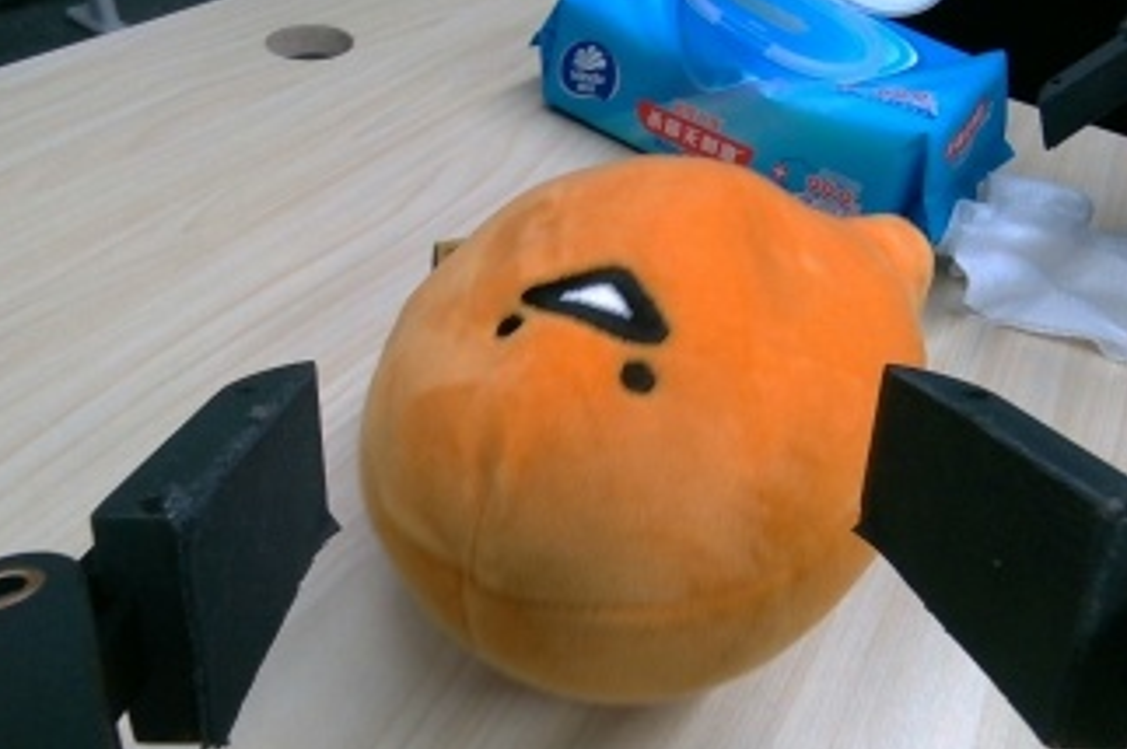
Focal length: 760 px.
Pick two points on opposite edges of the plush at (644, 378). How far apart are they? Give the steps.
Real span ≈ 11.3 cm
Edge pixels: (566, 693), (700, 160)
Apparent span = √((700 - 566)² + (693 - 160)²) = 550 px
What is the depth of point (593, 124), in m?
0.382
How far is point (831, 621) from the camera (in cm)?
21.0
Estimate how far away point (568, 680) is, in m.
0.140
